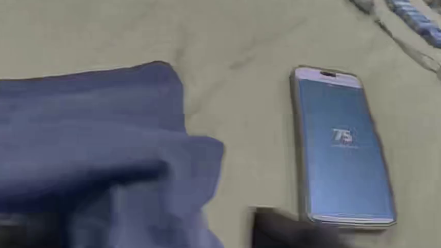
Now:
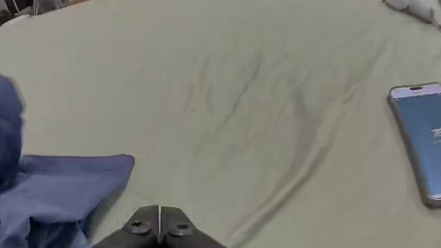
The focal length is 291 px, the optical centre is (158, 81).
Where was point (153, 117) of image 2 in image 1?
[19, 39]
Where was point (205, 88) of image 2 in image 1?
[86, 17]
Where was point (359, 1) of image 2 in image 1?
out of view
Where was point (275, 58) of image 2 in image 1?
[176, 1]
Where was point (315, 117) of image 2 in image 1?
[193, 74]
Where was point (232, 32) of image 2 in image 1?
out of view
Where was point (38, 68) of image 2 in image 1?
out of view
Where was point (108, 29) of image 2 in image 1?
out of view
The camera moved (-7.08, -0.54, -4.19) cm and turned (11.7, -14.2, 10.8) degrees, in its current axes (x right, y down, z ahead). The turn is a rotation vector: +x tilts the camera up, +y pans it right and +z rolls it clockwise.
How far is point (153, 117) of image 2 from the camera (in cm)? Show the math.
In image 1: (19, 39)
Lens distortion: too large to triangulate
Estimated depth ≈ 37.3 cm
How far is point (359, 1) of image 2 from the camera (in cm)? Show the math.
In image 1: out of view, so can't triangulate
Estimated depth ≈ 47.6 cm
